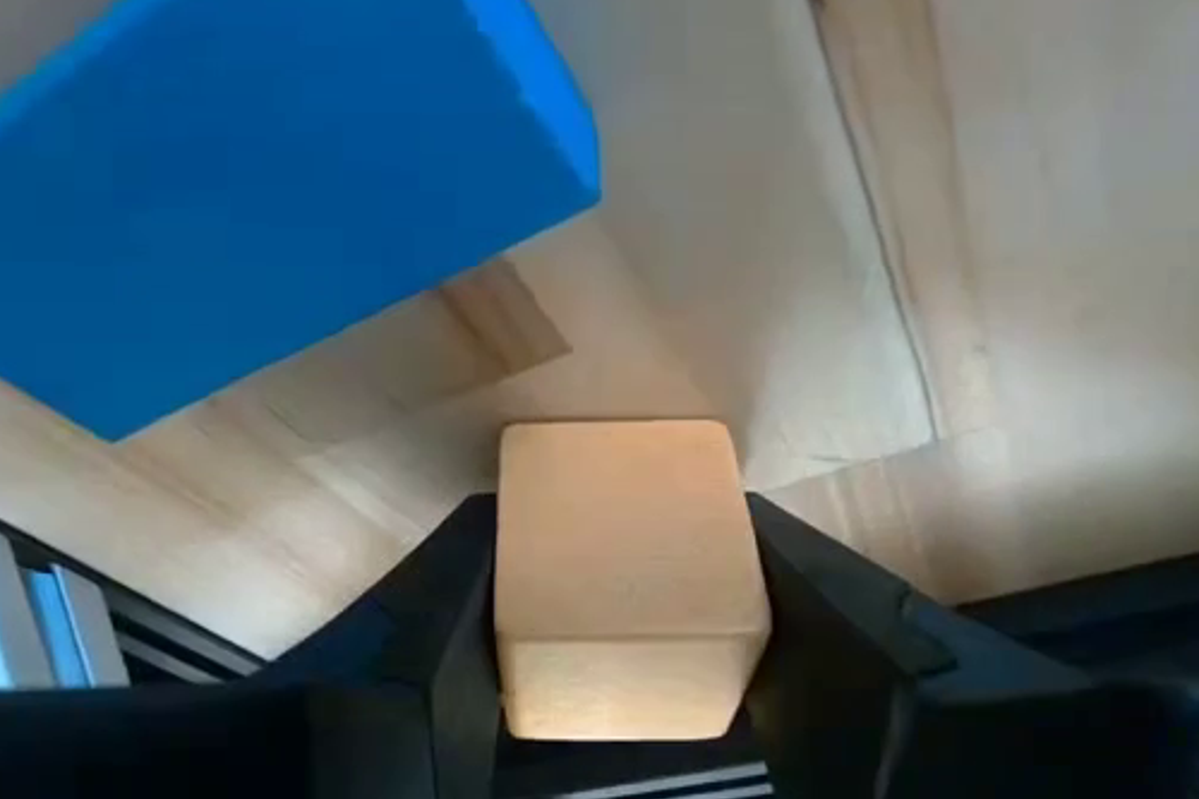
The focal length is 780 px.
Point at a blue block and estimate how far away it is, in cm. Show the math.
Location: (303, 130)
Edge pixels: (115, 4), (289, 352)
Apparent size = √((289 - 115)² + (352 - 4)²) = 389 px
Physical size ≈ 3.1 cm
Distance from the camera = focal length × physical size / apparent size = 780 × 3.1 / 389 = 6.2 cm
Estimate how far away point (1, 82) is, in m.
0.067
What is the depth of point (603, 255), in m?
0.082
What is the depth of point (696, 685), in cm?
8.6
